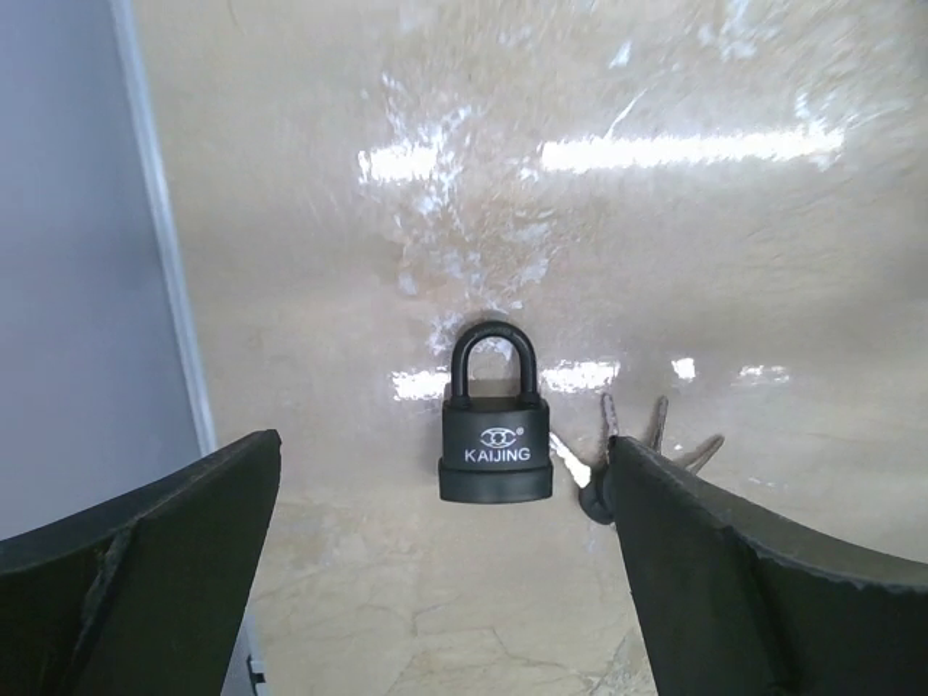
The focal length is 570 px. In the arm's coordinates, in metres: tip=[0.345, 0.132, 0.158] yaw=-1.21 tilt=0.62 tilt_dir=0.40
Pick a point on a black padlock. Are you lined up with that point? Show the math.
Black padlock: pixel (495, 460)
Spot straight below the gripper: (459, 344)
Offset right in the picture ≈ 0.018 m
Offset up in the picture ≈ -0.053 m
Picture right, in the arm's axes = (cos(yaw), sin(yaw)) = (cos(-1.21), sin(-1.21)) = (0.353, -0.936)
Picture up, in the arm's axes = (-sin(yaw), cos(yaw)) = (0.936, 0.353)
Move = offset right × picture right + offset up × picture up = 0.018 × (0.353, -0.936) + (-0.053) × (0.936, 0.353) = (-0.043, -0.036) m
New position = tip + move = (0.345, 0.132) + (-0.043, -0.036) = (0.302, 0.096) m
Length of the move = √((-0.043)² + (-0.036)²) = 0.056 m
Lined up (within 0.02 m)? 0.056 ≥ 0.02, so no
